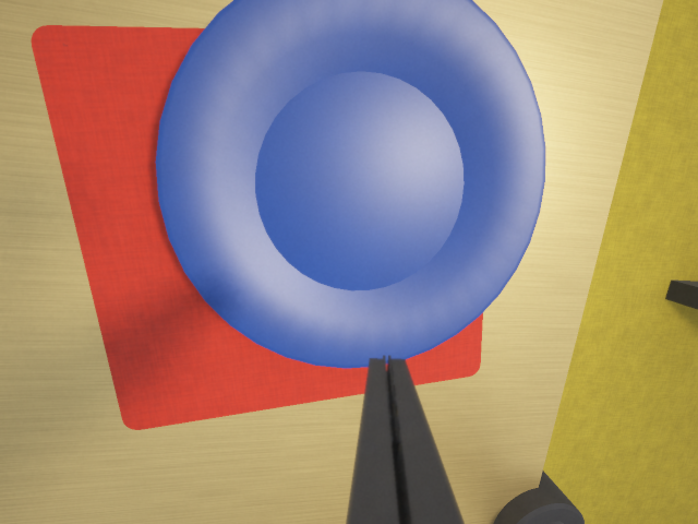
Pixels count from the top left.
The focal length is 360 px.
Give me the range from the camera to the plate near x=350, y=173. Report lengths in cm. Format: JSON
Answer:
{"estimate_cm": 23.6}
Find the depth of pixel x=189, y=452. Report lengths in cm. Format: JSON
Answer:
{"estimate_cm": 26.8}
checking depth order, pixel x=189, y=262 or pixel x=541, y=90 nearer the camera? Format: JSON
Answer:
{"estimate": "pixel x=189, y=262"}
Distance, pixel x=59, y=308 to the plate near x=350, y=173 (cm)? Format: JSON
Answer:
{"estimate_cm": 20.6}
